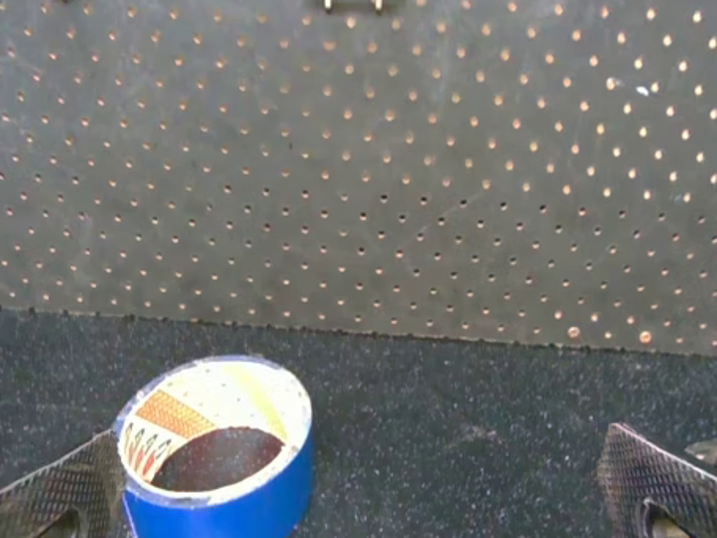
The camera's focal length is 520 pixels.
**Please give distance of the tape near [216, 452] from the spot at [618, 82].**
around 30.8 centimeters

**Which would the camera see as farther away: the spot at [378, 173] or the spot at [510, 515]?**
the spot at [378, 173]

**whats closer to the camera the tape near [216, 452] or the spot at [219, 139]**
the tape near [216, 452]

**So is the spot at [618, 82] further from the camera than 10 centimeters, would you say? Return a boolean.**
true

